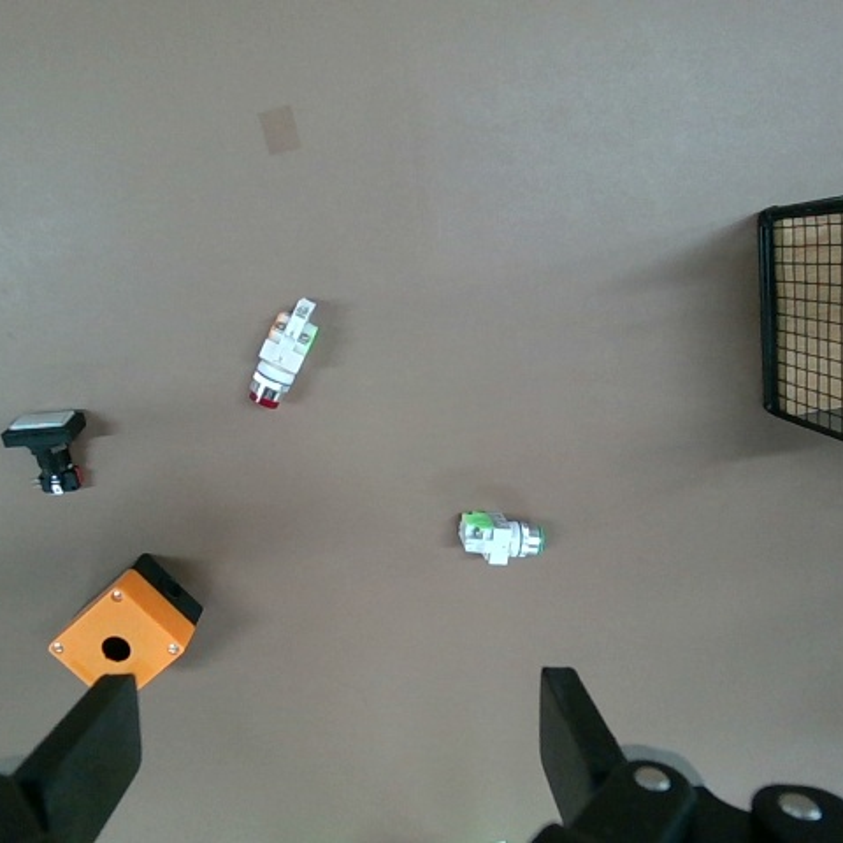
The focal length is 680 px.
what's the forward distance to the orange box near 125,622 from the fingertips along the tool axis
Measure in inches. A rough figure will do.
Approx. 13 in

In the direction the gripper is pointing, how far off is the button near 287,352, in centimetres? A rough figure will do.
Approx. 33 cm

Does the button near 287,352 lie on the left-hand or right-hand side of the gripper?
Left

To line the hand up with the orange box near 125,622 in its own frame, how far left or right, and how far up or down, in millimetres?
Left: 183 mm; down: 109 mm

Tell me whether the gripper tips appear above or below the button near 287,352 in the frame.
Below

